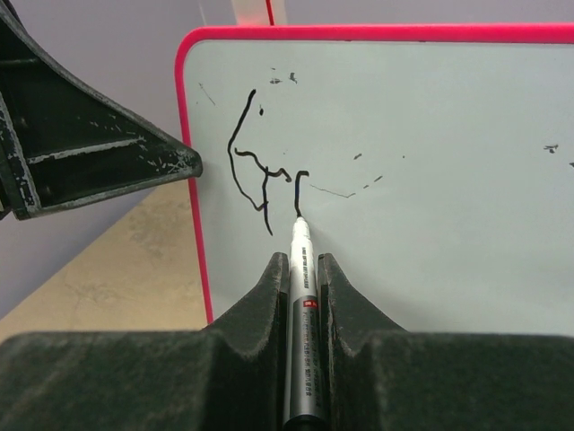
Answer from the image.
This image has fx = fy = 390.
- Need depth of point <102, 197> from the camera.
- ~188 millimeters
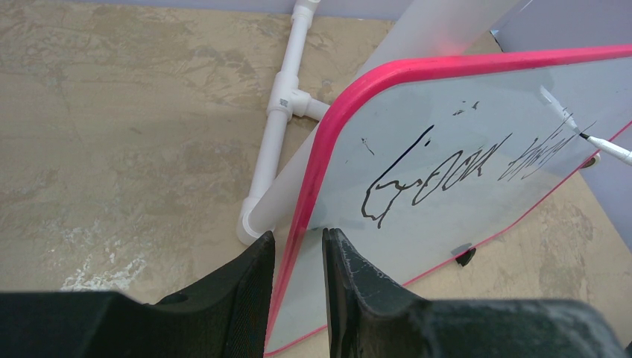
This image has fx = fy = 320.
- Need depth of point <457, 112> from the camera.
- ~130 millimeters
